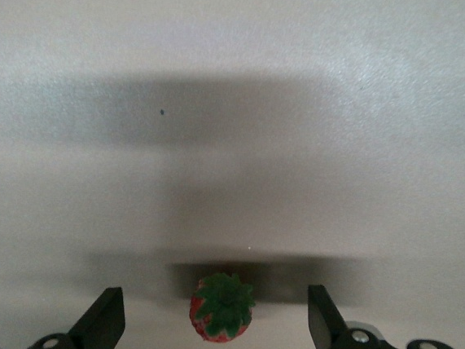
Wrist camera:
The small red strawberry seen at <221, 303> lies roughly 19 mm from the fingertips.
